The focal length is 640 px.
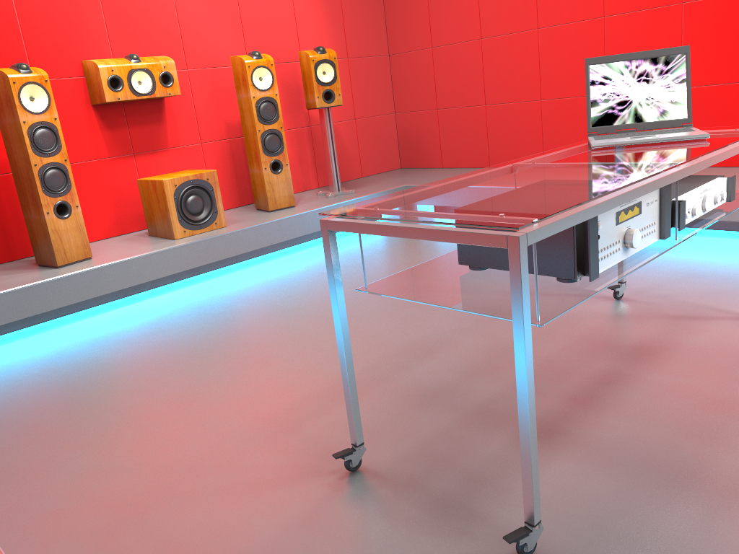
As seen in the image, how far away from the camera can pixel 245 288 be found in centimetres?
352

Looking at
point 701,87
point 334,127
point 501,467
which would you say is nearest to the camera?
point 501,467

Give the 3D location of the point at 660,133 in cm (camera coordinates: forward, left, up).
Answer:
(209, -95, 47)

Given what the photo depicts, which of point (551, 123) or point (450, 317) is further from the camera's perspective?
point (551, 123)

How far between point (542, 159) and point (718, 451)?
937mm

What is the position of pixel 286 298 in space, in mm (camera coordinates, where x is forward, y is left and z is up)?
(3260, 421, -108)

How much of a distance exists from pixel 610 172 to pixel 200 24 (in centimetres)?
364

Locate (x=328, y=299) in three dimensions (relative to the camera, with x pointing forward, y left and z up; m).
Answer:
(3.15, 0.20, -0.11)

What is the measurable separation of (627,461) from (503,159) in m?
3.82

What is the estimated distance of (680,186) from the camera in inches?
75.2

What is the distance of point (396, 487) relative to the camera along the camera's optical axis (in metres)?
1.60

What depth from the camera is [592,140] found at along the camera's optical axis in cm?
214

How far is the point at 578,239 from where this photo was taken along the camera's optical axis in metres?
1.40

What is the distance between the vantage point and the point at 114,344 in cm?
289

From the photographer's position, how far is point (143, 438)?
2.00m

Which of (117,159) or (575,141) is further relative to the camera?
(575,141)

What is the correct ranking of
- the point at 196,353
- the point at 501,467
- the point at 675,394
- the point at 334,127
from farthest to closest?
the point at 334,127 > the point at 196,353 > the point at 675,394 > the point at 501,467

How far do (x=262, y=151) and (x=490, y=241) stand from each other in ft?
10.9

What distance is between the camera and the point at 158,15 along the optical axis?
4191 millimetres

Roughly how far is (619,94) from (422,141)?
11.5 ft

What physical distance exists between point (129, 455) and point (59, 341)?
1362 millimetres

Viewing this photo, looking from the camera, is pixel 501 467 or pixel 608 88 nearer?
pixel 501 467

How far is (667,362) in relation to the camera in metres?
2.07
